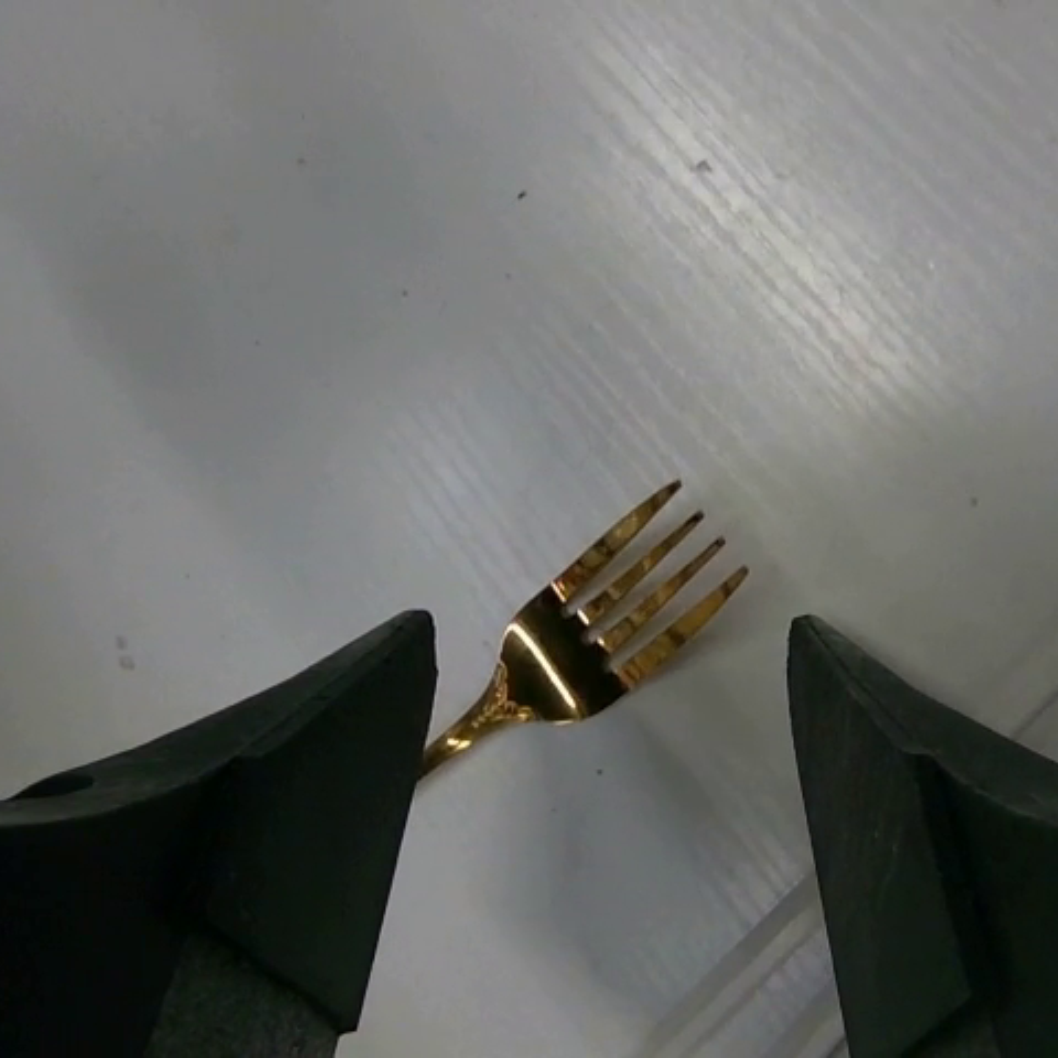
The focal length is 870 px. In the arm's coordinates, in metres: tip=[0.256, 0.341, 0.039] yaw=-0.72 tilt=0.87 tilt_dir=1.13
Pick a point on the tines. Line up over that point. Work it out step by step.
Tines: at (605, 629)
Where the gripper would land: (644, 615)
Gap right in the picture ~ -0.008 m
Gap up in the picture ~ -0.003 m
Picture right, in the arm's axes = (cos(yaw), sin(yaw)) = (cos(-0.72), sin(-0.72)) = (0.752, -0.659)
Picture up, in the arm's axes = (-sin(yaw), cos(yaw)) = (0.659, 0.752)
Move = gap right * picture right + gap up * picture up = -0.008 * (0.752, -0.659) + (-0.003) * (0.659, 0.752) = (-0.008, 0.003) m
Target = tip + move = (0.256, 0.341) + (-0.008, 0.003) = (0.248, 0.344) m
Distance to move = sqrt((-0.008)**2 + 0.003**2) = 0.009 m
Lined up before moving (within 0.02 m)? 0.009 < 0.02, so yes
